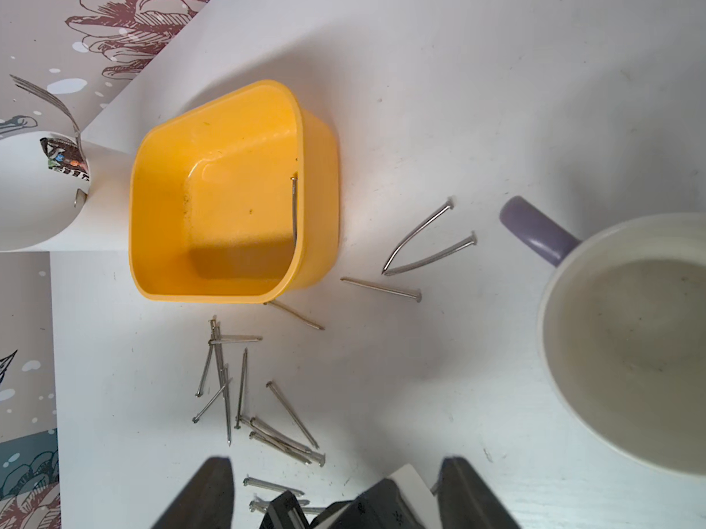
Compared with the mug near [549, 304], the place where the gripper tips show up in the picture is lower.
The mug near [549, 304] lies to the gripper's right.
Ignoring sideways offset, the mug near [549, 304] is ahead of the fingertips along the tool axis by 66 mm.
